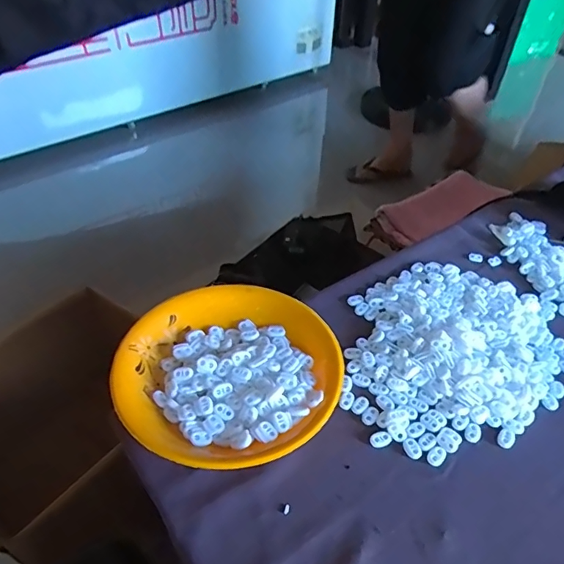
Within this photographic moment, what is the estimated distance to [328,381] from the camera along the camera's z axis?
0.485 m

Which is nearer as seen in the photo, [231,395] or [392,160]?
[231,395]

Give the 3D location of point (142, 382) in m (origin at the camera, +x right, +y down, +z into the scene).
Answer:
(-0.155, 0.113, 0.505)

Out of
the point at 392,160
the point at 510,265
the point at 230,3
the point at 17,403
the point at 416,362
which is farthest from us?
the point at 230,3

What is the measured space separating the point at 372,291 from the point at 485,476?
27.5 cm

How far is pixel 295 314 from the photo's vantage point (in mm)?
563

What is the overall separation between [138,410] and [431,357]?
33.4 cm

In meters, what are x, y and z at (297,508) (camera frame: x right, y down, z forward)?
(0.015, 0.216, 0.419)

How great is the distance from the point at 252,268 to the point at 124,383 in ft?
1.585

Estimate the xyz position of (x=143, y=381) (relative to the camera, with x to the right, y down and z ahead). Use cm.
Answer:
(-15.4, 11.3, 50.6)

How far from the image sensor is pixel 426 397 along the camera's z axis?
20.17 inches

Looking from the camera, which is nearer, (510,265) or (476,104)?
(510,265)

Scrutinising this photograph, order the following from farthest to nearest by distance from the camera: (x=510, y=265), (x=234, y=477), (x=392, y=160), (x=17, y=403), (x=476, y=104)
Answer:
(x=392, y=160)
(x=476, y=104)
(x=17, y=403)
(x=510, y=265)
(x=234, y=477)

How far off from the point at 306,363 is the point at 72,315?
0.639m

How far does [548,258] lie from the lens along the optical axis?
2.283 ft

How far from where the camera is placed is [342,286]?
66.3 centimetres

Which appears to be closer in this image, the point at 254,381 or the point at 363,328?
the point at 254,381

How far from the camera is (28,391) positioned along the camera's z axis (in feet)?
3.392

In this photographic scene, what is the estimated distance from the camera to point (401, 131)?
190.5 cm

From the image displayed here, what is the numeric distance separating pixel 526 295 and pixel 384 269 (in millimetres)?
195

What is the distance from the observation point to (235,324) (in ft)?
1.918

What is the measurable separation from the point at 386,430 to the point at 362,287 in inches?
9.31

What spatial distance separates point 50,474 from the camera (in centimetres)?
114.2
